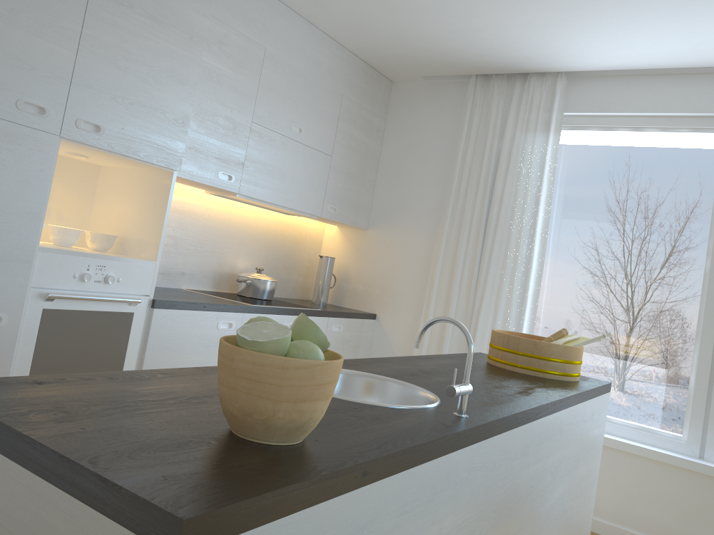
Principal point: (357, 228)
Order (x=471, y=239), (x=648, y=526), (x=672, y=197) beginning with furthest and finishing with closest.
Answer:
(x=471, y=239), (x=672, y=197), (x=648, y=526)

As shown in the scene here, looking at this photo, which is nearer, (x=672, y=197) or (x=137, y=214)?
(x=137, y=214)

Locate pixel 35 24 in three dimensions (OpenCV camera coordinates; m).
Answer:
(-1.17, -0.74, 2.24)

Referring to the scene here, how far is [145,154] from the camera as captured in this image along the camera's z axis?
2687mm

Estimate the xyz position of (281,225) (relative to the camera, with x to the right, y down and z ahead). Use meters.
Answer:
(-0.54, -0.02, 4.40)

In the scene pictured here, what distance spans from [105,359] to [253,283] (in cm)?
132

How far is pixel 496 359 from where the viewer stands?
2521mm

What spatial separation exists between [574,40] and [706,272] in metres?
1.51

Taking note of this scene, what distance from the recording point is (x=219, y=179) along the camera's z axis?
3.34 metres

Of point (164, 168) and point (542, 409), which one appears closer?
point (542, 409)

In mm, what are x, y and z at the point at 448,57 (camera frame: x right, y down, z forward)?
(596, -1114, 4013)

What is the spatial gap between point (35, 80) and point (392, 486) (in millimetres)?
1996

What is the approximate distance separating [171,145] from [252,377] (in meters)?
2.09

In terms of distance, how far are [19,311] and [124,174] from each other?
0.95 m

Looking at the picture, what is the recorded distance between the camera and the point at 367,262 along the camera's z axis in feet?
15.1

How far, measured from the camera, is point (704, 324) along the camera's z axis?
11.3 ft

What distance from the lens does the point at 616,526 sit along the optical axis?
3.46 metres

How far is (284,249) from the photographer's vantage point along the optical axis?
446 centimetres

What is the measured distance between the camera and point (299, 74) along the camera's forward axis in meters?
3.79

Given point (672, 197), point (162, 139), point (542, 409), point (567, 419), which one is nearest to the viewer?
point (542, 409)

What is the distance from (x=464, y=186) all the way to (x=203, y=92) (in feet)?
6.18

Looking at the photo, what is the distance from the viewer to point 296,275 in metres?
4.61

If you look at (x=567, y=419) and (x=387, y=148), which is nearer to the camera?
(x=567, y=419)
